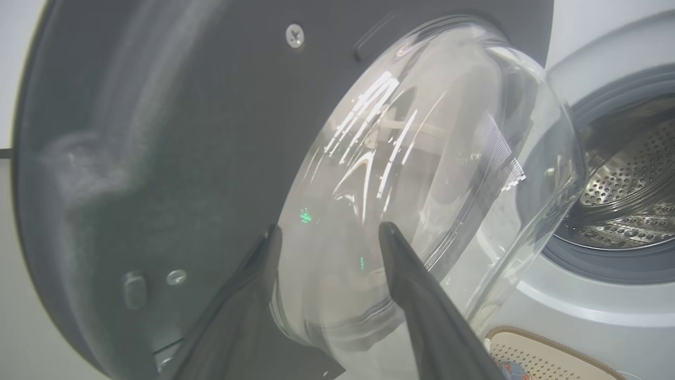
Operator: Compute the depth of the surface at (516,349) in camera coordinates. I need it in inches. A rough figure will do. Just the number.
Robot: 21
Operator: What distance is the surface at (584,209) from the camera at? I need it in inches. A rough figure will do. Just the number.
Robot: 26
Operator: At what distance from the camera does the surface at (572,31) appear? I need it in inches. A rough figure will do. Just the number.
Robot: 12
